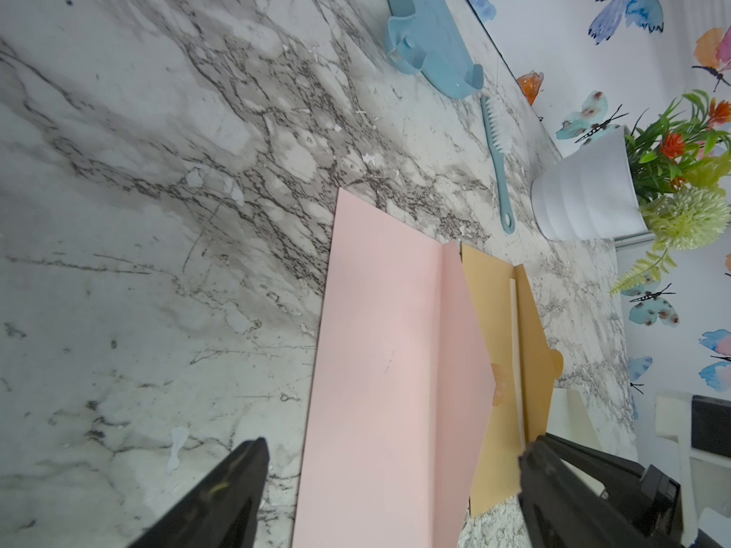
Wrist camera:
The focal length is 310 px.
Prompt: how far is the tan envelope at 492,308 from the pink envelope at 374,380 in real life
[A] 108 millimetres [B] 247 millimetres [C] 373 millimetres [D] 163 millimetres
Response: D

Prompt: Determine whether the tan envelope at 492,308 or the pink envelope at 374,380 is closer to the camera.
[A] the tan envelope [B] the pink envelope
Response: B

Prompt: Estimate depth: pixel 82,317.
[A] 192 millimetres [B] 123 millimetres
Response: B

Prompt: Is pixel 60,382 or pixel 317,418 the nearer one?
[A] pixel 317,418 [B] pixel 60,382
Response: B

